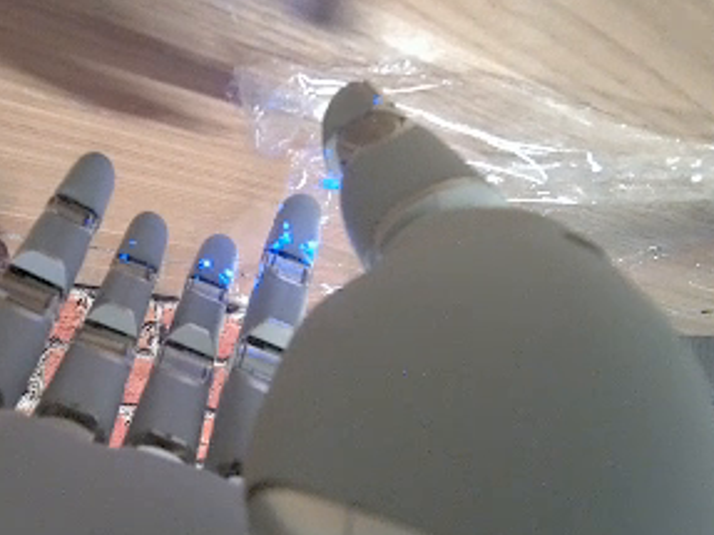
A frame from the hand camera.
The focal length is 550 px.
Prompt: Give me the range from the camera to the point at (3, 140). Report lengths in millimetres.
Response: About 202 mm

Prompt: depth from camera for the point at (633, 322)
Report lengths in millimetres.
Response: About 62 mm

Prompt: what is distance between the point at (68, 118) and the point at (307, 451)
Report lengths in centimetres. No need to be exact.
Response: About 18 cm

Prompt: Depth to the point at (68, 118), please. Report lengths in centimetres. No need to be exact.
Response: About 18 cm

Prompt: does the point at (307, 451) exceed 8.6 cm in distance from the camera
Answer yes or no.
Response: No

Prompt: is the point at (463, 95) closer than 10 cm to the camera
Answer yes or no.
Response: No

